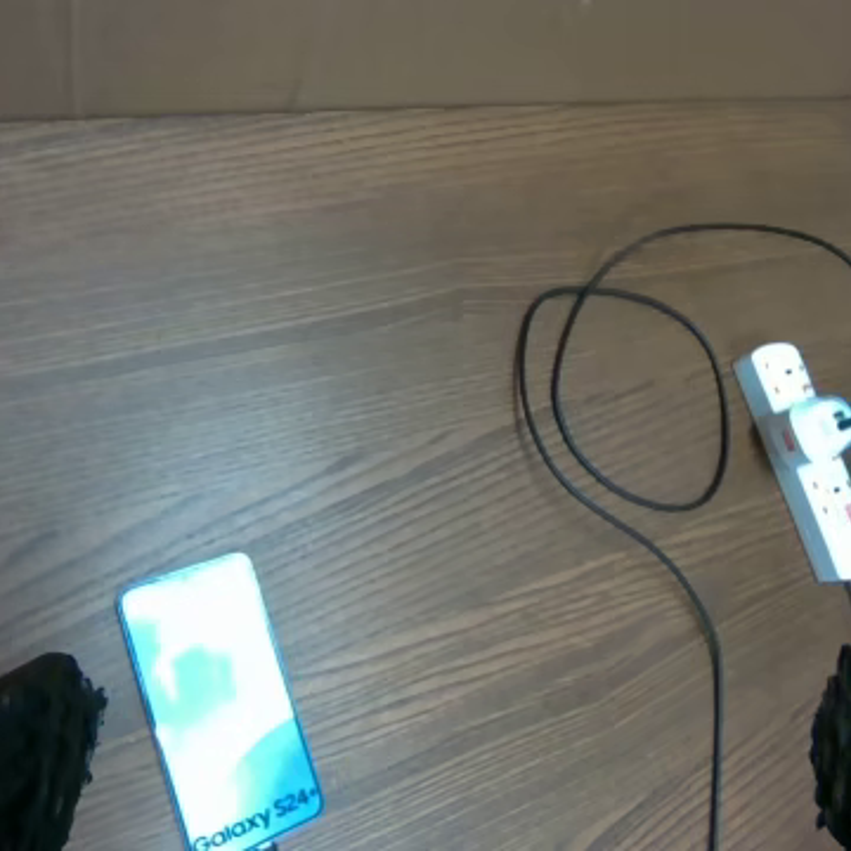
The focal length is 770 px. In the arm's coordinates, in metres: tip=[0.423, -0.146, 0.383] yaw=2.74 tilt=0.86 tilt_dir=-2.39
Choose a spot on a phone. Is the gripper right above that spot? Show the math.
Phone: pixel (235, 755)
Where the gripper would land: (168, 672)
Error right in the image ≈ 0.041 m
Error up in the image ≈ -0.043 m
Image right, in the arm's axes = (cos(yaw), sin(yaw)) = (cos(2.74), sin(2.74)) = (-0.920, 0.391)
Image up, in the arm's axes = (-sin(yaw), cos(yaw)) = (-0.391, -0.920)
Move = error right * image right + error up * image up = 0.041 * (-0.920, 0.391) + (-0.043) * (-0.391, -0.920) = (-0.021, 0.056) m
New position = tip + move = (0.423, -0.146) + (-0.021, 0.056) = (0.402, -0.090) m
Length of the move = sqrt((-0.021)^2 + 0.056^2) = 0.060 m
Lined up (within 0.02 m)? 0.060 >= 0.02, so no
